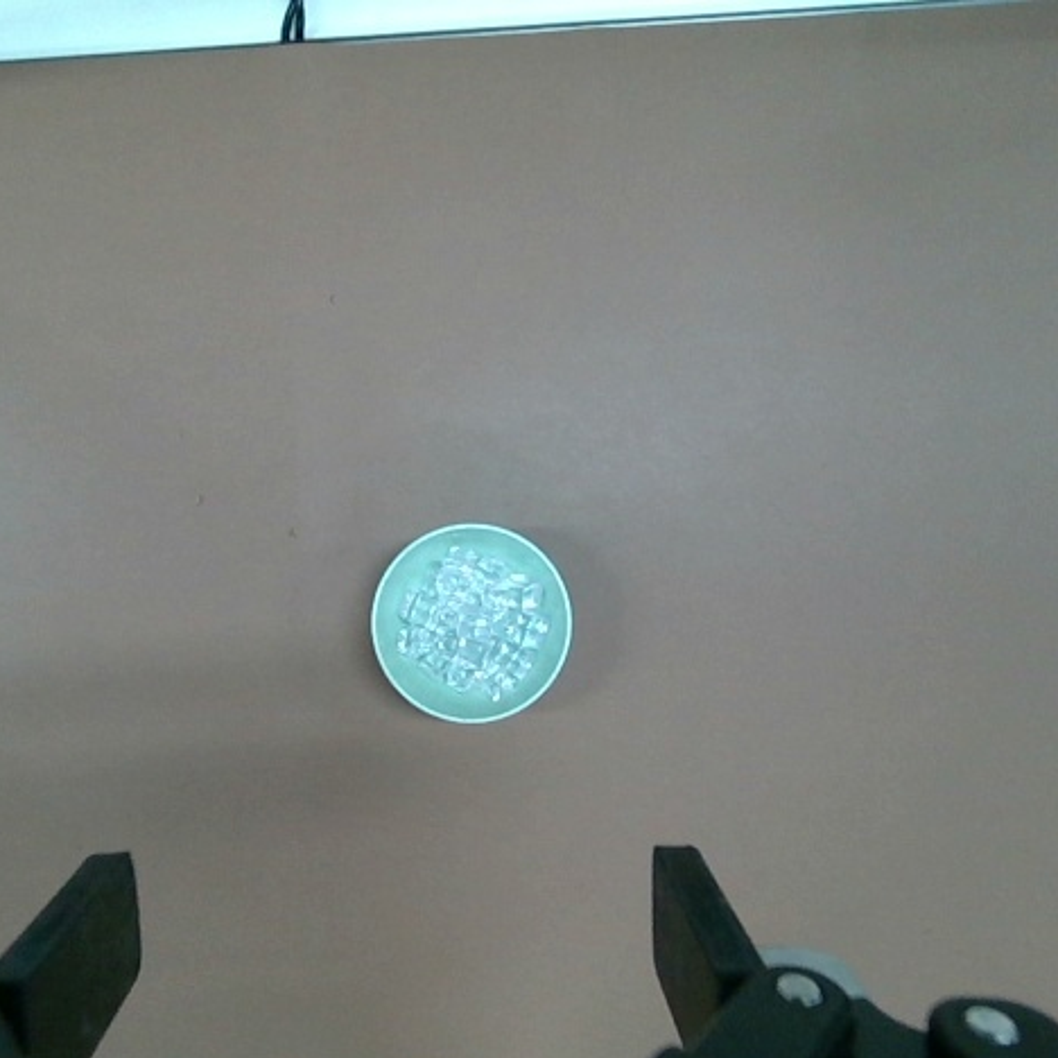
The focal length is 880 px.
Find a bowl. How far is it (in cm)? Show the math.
Location: (389, 627)
Edges: (371, 622), (573, 622)
Span in pixels = 573 − 371 = 202 px
True span ≈ 13.7 cm
Depth = focal length × true span ÷ span in pixels = 880 × 13.7 ÷ 202 = 59.7 cm
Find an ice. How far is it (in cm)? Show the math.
Location: (475, 622)
Edges: (410, 591), (537, 655)
Span in pixels = √((537 − 410)² + (655 − 591)²) = 142 px
True span ≈ 10.0 cm
Depth = focal length × true span ÷ span in pixels = 880 × 10.0 ÷ 142 = 62.0 cm
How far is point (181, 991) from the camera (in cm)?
64.9
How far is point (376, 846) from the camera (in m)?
0.65
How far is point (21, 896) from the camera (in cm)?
65.0
